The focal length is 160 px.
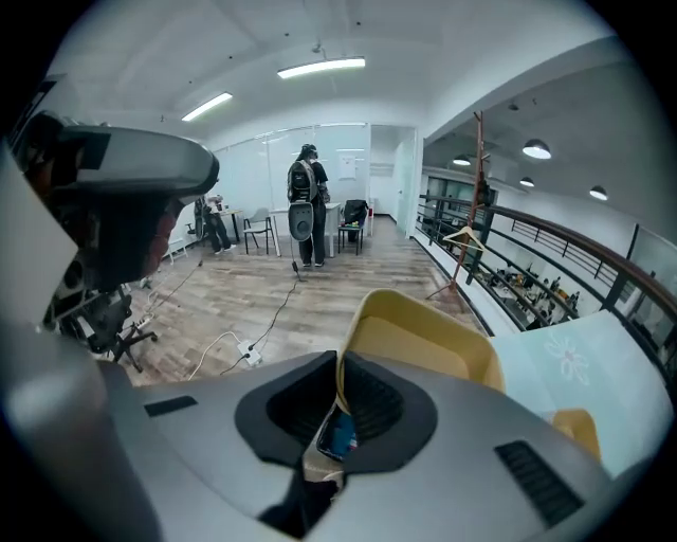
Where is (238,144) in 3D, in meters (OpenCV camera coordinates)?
(-2.346, -2.934, 2.703)

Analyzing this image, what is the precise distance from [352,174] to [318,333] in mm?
2991

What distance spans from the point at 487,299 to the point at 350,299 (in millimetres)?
1434

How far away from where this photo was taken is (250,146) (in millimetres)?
2721

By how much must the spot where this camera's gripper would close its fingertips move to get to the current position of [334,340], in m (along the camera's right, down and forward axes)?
(-0.038, 0.453, 1.028)

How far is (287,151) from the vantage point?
2742 millimetres

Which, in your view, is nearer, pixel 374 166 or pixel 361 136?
pixel 361 136

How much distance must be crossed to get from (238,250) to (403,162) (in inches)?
167.32

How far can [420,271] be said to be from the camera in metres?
2.01

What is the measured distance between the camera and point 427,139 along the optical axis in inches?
90.61

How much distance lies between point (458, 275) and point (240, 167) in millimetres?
4631

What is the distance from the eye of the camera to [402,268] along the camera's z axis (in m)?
2.10

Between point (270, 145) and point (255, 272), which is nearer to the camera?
point (255, 272)

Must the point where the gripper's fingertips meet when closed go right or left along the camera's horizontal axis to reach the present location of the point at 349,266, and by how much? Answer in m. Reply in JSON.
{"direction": "right", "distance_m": 0.126}

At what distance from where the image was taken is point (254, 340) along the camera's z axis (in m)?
1.13

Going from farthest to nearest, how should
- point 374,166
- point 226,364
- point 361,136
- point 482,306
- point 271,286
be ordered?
point 374,166 → point 361,136 → point 271,286 → point 482,306 → point 226,364

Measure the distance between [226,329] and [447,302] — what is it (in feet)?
6.99

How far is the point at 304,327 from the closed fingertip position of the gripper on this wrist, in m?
1.24

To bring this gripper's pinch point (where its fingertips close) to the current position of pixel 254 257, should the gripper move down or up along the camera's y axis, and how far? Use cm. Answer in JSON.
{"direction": "up", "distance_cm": 30.3}

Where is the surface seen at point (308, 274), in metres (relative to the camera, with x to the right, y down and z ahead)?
(-0.412, 0.030, 1.999)

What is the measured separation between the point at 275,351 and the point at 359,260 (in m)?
1.65

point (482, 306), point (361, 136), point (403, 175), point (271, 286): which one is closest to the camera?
point (482, 306)

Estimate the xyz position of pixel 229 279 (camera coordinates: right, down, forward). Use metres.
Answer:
(-1.540, 0.105, 1.939)

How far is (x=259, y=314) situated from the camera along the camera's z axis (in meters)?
1.38

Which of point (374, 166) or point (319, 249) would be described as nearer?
point (319, 249)

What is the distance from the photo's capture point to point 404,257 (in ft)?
7.89

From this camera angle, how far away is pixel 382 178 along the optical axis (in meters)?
5.11
